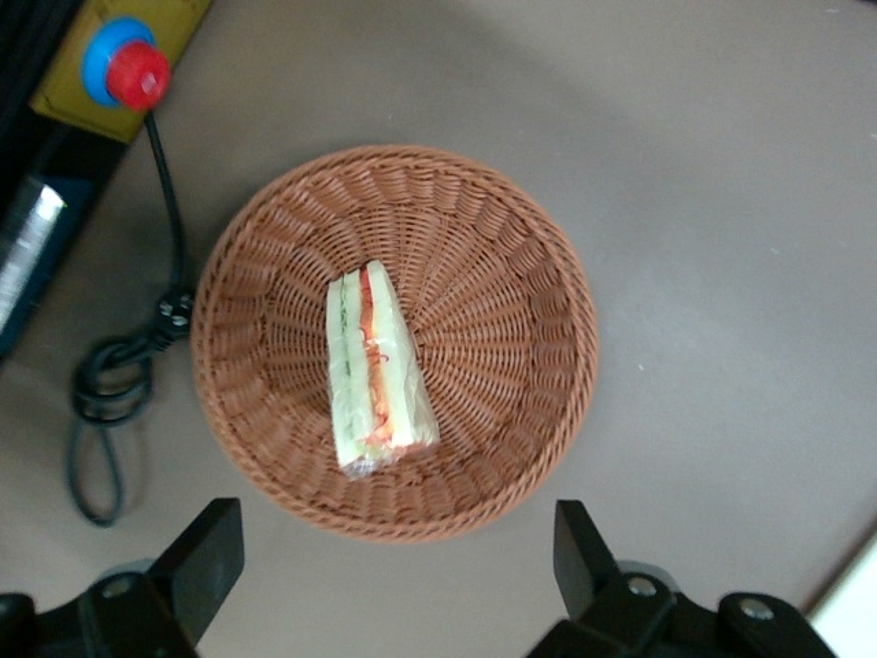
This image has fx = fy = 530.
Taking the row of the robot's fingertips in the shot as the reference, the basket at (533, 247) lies above it.
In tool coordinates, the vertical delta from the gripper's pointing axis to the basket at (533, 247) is 7.8 centimetres up.
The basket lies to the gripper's right.
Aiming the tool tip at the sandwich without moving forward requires 3.2 centimetres left and 0.3 centimetres up.
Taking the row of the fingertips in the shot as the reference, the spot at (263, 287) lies above it.
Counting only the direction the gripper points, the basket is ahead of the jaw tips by 23.8 centimetres.
